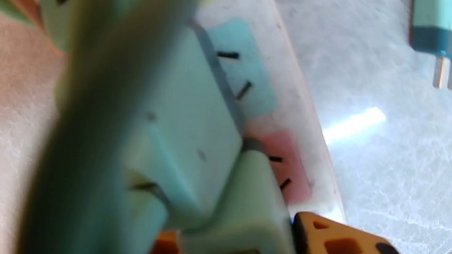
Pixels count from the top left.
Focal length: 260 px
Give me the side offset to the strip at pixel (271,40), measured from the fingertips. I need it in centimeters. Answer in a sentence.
The left/right displacement of the strip at pixel (271,40) relative to the tool tip is 0.5cm to the right.
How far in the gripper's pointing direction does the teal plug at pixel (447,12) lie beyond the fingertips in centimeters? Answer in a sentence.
The forward distance from the fingertips along the approach axis to the teal plug at pixel (447,12) is 3.3cm.
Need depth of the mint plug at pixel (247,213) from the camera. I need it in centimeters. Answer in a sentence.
The distance between the lens and the mint plug at pixel (247,213) is 5.5cm.
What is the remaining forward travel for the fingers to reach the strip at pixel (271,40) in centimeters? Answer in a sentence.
Along where the gripper points, the separation between its tips and the strip at pixel (271,40) is 2.7cm.
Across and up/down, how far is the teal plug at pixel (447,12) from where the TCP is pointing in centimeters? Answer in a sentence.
Before approaching the teal plug at pixel (447,12), the arm must first move 8.8cm to the right and 7.6cm up.
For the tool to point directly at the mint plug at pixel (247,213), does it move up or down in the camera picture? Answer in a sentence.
Pointing the TCP at the mint plug at pixel (247,213) means moving it in the image up.
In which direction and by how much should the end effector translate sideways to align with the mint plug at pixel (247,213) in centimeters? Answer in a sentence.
The arm's lateral step to align the jaws with the mint plug at pixel (247,213) is 0.3cm to the left.
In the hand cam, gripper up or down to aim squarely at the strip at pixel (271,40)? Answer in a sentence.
As shown by the wrist cam, the gripper reaches the strip at pixel (271,40) in aim by moving up.
